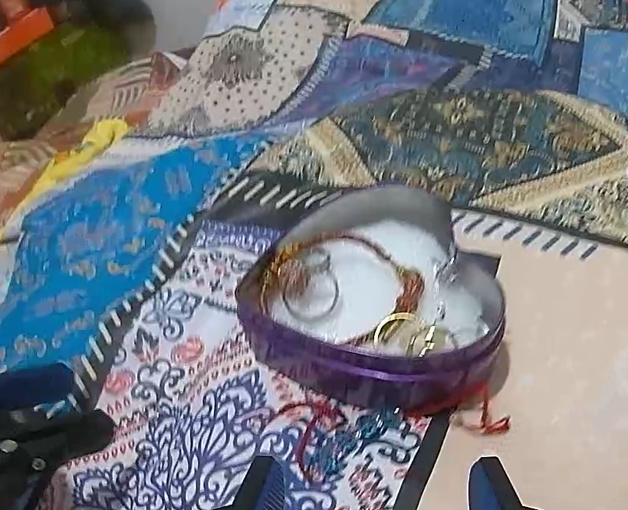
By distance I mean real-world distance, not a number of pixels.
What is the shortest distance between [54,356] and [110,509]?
0.094m

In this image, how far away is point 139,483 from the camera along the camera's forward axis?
0.174 m

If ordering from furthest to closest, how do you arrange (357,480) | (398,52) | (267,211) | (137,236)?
(398,52) → (137,236) → (267,211) → (357,480)

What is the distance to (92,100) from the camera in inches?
43.28

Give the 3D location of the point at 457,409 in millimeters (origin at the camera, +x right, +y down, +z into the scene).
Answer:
(53, 56, 163)

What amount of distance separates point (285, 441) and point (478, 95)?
267 millimetres

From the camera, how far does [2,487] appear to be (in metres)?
0.117

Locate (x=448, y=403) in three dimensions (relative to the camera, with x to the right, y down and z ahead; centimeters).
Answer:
(5.0, 5.4, 16.4)

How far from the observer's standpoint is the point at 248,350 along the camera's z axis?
205 mm

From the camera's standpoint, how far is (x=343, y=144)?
0.289 m

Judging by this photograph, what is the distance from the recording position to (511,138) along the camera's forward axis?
0.276m

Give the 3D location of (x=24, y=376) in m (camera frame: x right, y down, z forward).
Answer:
(-0.135, 0.048, 0.184)

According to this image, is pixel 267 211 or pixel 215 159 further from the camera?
pixel 215 159

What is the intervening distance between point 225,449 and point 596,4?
29.32 inches

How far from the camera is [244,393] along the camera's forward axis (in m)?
0.184

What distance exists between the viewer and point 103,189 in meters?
0.364

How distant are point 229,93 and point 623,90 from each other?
497mm

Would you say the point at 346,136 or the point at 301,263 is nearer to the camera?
the point at 301,263

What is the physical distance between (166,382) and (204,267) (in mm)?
67

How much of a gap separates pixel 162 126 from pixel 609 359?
573 mm

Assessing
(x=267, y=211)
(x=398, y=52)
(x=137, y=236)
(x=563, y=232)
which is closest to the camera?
(x=563, y=232)

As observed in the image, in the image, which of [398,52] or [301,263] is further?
[398,52]

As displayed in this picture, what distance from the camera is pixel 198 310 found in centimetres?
23.9
